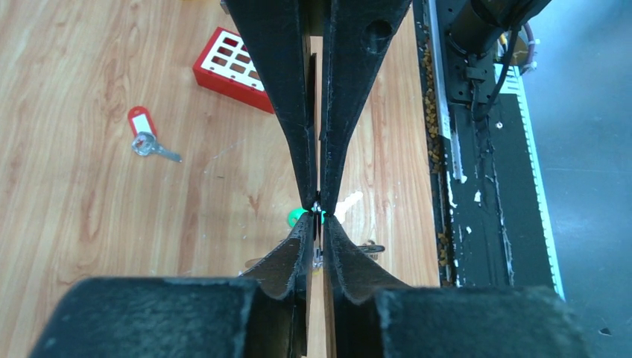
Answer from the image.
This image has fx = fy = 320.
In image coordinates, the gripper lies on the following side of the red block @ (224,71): right.
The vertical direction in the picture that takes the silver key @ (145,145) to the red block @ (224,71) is up.
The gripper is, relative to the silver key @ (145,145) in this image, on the right.
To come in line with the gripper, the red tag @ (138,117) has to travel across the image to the right.
